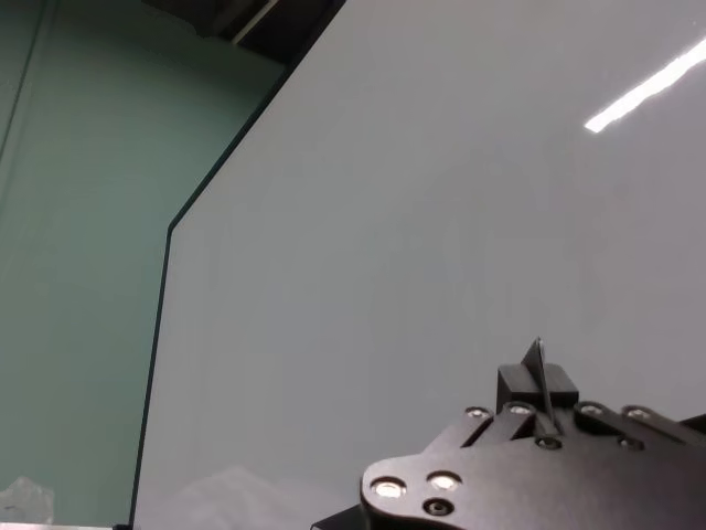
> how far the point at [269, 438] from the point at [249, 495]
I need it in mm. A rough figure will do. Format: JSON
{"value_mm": 49}
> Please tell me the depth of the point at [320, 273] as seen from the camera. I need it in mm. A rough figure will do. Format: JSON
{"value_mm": 529}
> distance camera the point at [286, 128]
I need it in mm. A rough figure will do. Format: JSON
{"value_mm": 683}
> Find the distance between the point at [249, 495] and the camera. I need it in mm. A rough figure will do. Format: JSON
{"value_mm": 534}
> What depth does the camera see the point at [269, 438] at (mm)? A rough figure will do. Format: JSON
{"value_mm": 527}
